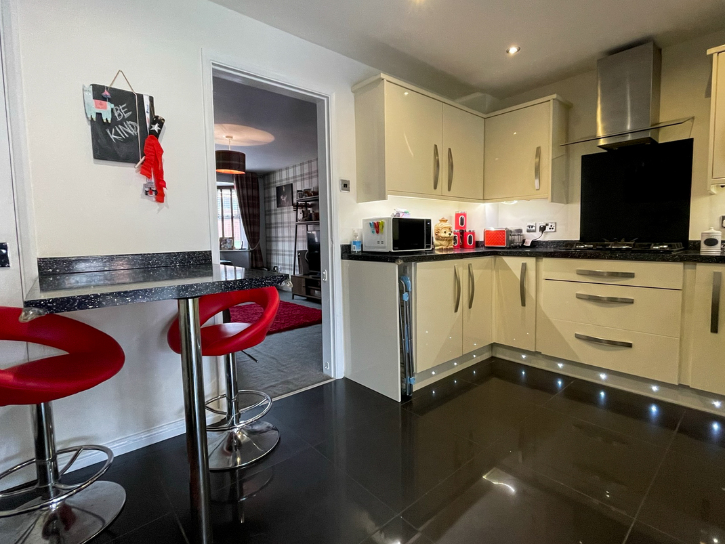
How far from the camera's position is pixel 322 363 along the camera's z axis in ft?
9.82

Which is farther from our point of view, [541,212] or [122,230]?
[541,212]

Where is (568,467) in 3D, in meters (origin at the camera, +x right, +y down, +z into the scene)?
(0.96, 0.90, 1.60)

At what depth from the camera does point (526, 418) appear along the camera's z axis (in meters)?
2.03

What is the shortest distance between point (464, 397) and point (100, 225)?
2.28m

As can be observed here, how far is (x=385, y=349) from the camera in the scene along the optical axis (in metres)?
2.35

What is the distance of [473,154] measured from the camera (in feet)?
10.1

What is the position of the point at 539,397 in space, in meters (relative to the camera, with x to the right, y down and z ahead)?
(1.18, 0.82, 2.27)

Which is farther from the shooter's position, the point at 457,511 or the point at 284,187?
the point at 284,187

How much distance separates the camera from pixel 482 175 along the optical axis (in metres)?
3.20

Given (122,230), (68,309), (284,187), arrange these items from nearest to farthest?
(68,309) → (122,230) → (284,187)

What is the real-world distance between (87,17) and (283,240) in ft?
18.4

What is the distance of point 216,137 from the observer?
4952mm

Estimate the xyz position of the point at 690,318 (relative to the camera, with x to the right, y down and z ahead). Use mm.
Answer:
(1953, 270, 1953)

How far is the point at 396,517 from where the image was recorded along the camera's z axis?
138 cm

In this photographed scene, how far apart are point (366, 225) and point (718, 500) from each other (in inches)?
88.6

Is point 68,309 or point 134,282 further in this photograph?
point 134,282

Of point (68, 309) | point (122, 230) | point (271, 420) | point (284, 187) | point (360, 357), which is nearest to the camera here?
point (68, 309)

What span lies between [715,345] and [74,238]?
3.40m

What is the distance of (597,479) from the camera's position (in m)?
1.50

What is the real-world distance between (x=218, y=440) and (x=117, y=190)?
4.55 feet

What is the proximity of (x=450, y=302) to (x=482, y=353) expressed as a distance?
2.57 ft

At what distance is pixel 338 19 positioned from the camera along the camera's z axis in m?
2.12
